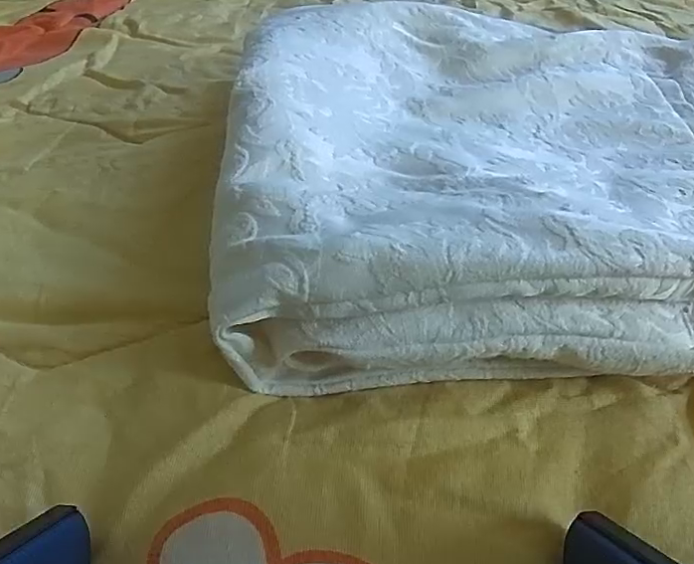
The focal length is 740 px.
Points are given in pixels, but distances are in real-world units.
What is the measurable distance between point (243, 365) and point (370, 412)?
0.032 m

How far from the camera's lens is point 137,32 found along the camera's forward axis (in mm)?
447

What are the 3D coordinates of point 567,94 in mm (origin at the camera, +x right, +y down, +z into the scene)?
(90, -78, 288)

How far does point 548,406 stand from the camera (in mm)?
178

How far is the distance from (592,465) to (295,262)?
0.083 metres

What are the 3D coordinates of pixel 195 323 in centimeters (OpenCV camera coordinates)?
(-4.1, 1.1, 20.0)

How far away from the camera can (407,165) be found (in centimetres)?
22.3

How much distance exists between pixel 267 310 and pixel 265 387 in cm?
2.3

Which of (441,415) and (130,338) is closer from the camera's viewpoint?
(441,415)

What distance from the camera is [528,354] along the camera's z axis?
0.170 meters

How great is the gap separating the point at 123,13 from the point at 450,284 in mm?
420

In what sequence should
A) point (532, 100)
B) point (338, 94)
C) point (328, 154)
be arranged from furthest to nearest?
point (532, 100), point (338, 94), point (328, 154)

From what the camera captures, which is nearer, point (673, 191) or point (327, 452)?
point (327, 452)

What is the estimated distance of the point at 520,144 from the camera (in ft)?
0.828

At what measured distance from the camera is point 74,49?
420mm

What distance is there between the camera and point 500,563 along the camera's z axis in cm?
13.9

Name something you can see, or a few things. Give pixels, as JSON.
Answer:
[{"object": "cream-white textured pants", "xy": [555, 196]}]

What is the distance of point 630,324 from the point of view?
17.1 cm
